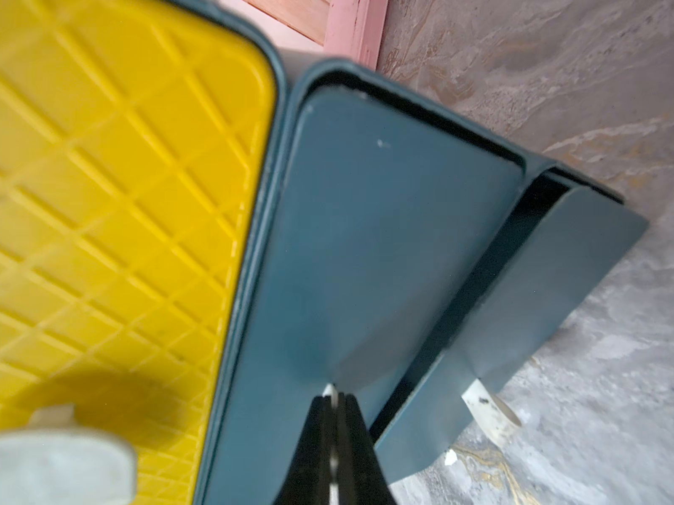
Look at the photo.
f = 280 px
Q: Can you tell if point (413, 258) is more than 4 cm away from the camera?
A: yes
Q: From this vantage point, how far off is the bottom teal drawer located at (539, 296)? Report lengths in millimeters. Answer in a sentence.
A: The distance from the camera to the bottom teal drawer located at (539, 296) is 113 mm.
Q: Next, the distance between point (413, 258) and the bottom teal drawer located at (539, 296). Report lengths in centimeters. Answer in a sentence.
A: Taking depth into account, point (413, 258) and the bottom teal drawer located at (539, 296) are 6.8 cm apart.
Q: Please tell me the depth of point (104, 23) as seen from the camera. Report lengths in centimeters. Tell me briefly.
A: The range from the camera to point (104, 23) is 3.6 cm.
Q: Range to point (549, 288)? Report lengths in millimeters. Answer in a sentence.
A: From where the picture was taken, point (549, 288) is about 112 mm away.
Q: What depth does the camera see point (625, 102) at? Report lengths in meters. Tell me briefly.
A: The camera is separated from point (625, 102) by 0.124 m.
